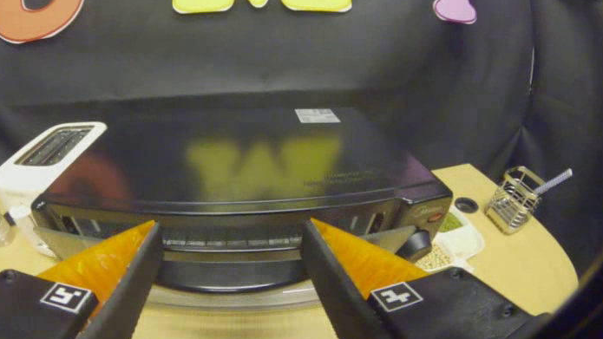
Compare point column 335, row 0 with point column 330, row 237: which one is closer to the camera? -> Point column 330, row 237.
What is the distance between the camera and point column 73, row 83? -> 17.2 inches.
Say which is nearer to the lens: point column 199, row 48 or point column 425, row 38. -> Point column 199, row 48.
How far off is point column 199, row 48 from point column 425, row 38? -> 22.4 inches.
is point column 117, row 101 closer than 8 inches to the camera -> No.
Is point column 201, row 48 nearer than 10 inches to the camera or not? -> No.
